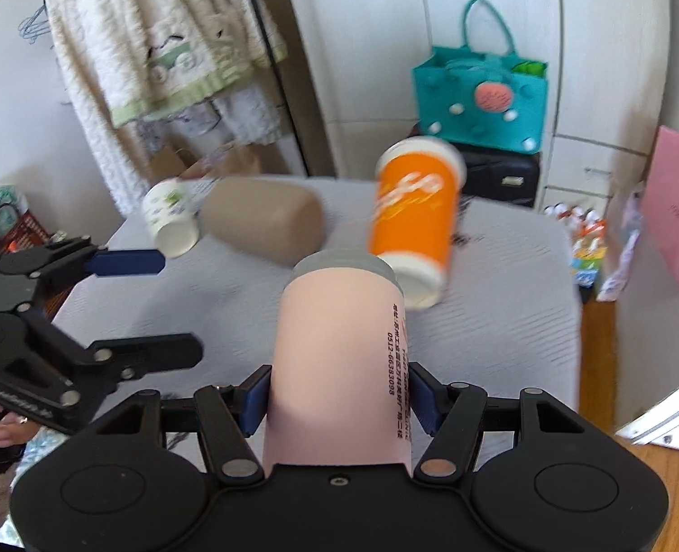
Query: Which object, the surface at (343, 282) or the pink cup, has more distance to the camera? Answer in a sentence.
Result: Between the surface at (343, 282) and the pink cup, the one lying at greater depth is the surface at (343, 282).
